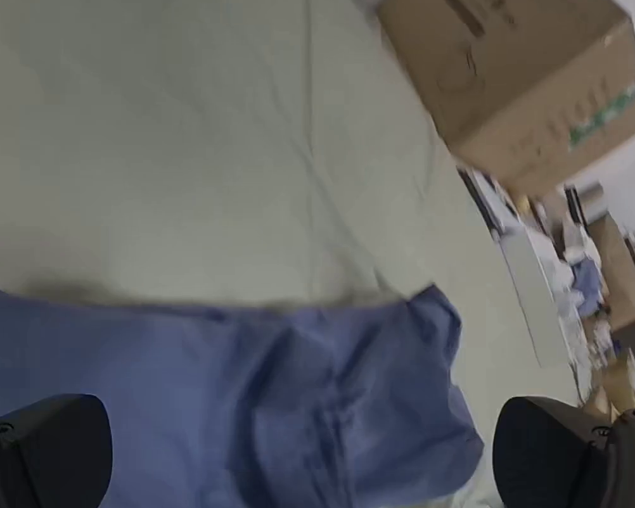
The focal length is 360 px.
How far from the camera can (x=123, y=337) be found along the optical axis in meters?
0.188

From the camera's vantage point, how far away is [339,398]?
257 millimetres

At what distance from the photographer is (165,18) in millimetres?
334

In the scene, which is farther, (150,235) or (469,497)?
(469,497)

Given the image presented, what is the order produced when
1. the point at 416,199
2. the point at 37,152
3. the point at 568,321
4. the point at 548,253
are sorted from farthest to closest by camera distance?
the point at 548,253
the point at 568,321
the point at 416,199
the point at 37,152

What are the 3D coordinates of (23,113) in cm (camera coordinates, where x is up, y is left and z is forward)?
(10.2, 22.1, 19.6)

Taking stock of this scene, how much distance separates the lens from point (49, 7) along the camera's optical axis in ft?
0.765

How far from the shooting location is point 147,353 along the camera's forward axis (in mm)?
193

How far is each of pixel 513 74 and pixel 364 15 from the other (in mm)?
458

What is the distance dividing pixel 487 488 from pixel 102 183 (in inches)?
20.70

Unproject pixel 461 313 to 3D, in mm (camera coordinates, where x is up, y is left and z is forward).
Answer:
(-83, -198, 468)

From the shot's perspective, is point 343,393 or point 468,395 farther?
point 468,395

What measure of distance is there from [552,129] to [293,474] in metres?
0.860

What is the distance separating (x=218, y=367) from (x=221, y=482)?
77 millimetres

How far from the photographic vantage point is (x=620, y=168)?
6.418 feet

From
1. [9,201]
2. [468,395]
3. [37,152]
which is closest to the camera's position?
[9,201]

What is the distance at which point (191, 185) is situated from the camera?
10.85 inches

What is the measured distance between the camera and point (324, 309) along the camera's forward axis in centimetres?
30.6

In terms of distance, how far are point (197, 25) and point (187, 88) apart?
0.130m

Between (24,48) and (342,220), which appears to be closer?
(24,48)

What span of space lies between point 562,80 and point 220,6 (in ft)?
2.100

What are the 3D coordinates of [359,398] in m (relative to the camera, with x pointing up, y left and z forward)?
(-0.111, -0.032, 0.262)

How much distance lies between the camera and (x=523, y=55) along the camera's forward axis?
0.589m
